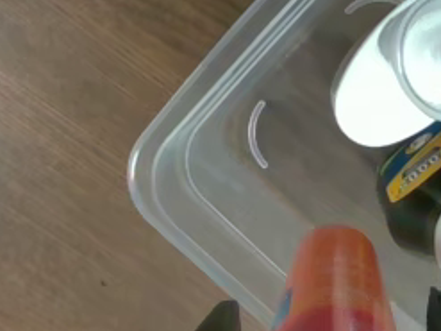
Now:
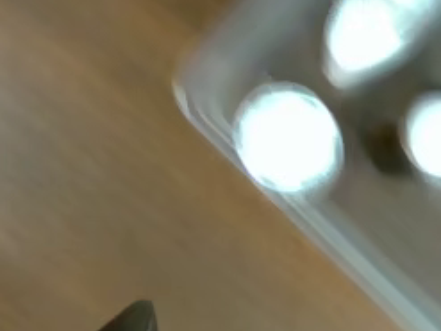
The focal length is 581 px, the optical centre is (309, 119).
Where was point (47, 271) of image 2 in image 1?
[7, 328]
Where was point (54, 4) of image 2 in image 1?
out of view
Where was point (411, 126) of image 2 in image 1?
out of view
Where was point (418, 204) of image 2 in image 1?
out of view
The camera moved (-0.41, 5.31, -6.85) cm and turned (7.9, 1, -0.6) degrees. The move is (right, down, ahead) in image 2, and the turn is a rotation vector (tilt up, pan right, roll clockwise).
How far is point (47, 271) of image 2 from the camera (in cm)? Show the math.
Match in image 1: (7, 328)
Lens distortion: small
Corrected for the turn = (7, 328) rotated by (-7.9, -1, 0.6) degrees = (-28, 423)
Shift in y = 423 - 271 = 152 px
Pixels from centre = 423 - 119 = 304 px
Depth = (focal length · move down - pixels from centre · move ahead) / shift = (581 · 5.31 - 304 · (-6.85)) / 152 = (3085.11 - (-2082.4)) / 152 = 5167.51 / 152 = 34.0 cm
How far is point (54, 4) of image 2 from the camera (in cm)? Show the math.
Match in image 1: out of view, so can't triangulate
Depth by eye ≈ 33.8 cm
